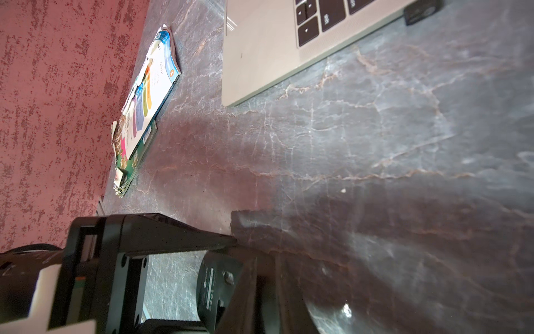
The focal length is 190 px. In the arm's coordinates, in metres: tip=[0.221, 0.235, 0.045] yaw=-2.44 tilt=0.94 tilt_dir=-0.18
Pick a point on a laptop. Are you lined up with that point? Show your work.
Laptop: pixel (280, 35)
Going straight down, the gripper lands at: (305, 255)
Gap right in the image ≈ -0.010 m
Gap up in the image ≈ 0.160 m
Image right, in the arm's axes = (cos(yaw), sin(yaw)) = (cos(-2.44), sin(-2.44)) = (-0.764, -0.645)
Image up, in the arm's axes = (-sin(yaw), cos(yaw)) = (0.645, -0.764)
Move = gap right * image right + gap up * image up = -0.010 * (-0.764, -0.645) + 0.160 * (0.645, -0.764) = (0.111, -0.116) m
Goal = tip + move = (0.221, 0.235) + (0.111, -0.116) = (0.332, 0.119) m
Distance to move = sqrt(0.111^2 + (-0.116)^2) = 0.161 m
Lined up (within 0.02 m)? 0.161 >= 0.02, so no
